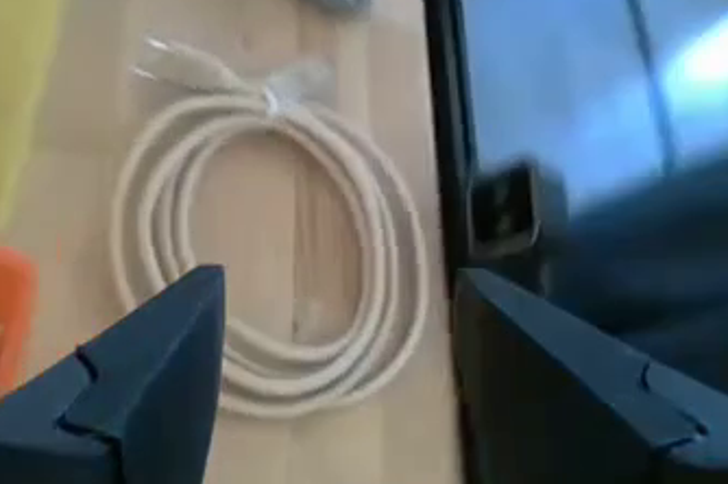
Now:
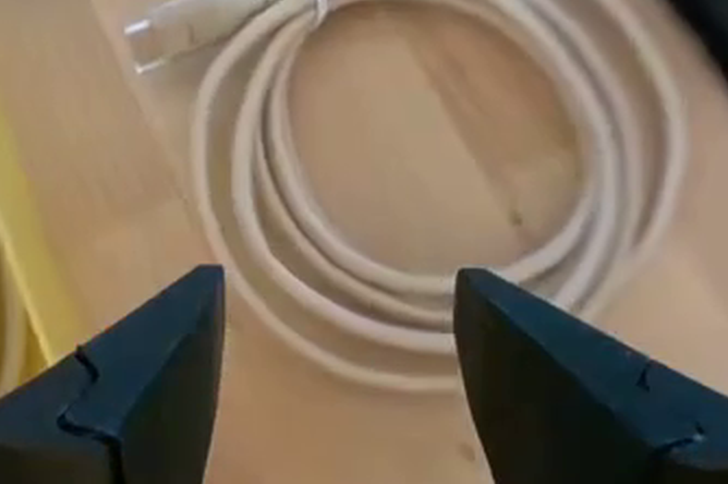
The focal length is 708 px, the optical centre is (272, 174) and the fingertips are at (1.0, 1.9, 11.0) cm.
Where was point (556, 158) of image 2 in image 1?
[341, 305]
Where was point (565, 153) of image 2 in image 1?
[348, 306]
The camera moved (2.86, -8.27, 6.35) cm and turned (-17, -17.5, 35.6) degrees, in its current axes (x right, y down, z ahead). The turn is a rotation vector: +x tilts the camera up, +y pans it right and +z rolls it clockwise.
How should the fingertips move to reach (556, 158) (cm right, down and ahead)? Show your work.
Match in image 1: (341, 305)
Lens distortion: small
Corrected for the turn = (341, 305) rotated by (17, 17.5, -35.6) degrees = (565, -34)
Disparity in y = -34 − 158 = -192 px
Pixels from centre = -34 − 174 = -208 px
Depth = (focal length × move down − pixels from centre × move ahead) / disparity = (708 × (-8.27) − (-208) × 6.35) / (-192) = (-5855.16 − (-1320.8)) / (-192) = -4534.36 / (-192) = 23.6 cm
Right of the camera = (x − centre x) × depth / focal length = (556 − 272) × 23.6 / 708 = 9.5 cm
Down from the camera = (y − centre y) × depth / focal length = (158 − 174) × 23.6 / 708 = -0.5 cm
Offset = (right, down, depth) − fingertips = (9.5, -0.5, 23.6) − (1.0, 1.9, 11.0) = (8.5, -2.4, 12.6) cm
Would closing now pinch that exact spot? no
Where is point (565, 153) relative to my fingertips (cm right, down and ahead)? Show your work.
Match in image 1: (348, 306)
Lens distortion: small
Corrected for the turn = (348, 306) rotated by (17, 17.5, -35.6) degrees = (573, -38)
Disparity in y = -38 − 153 = -191 px
Pixels from centre = -38 − 174 = -212 px
Depth = (focal length × move down − pixels from centre × move ahead) / disparity = (708 × (-8.27) − (-212) × 6.35) / (-191) = (-5855.16 − (-1346.2)) / (-191) = -4508.96 / (-191) = 23.6 cm
Right of the camera = (x − centre x) × depth / focal length = (565 − 272) × 23.6 / 708 = 9.8 cm
Down from the camera = (y − centre y) × depth / focal length = (153 − 174) × 23.6 / 708 = -0.7 cm
Offset = (right, down, depth) − fingertips = (9.8, -0.7, 23.6) − (1.0, 1.9, 11.0) = (8.8, -2.6, 12.6) cm
Would closing now pinch that exact spot? no
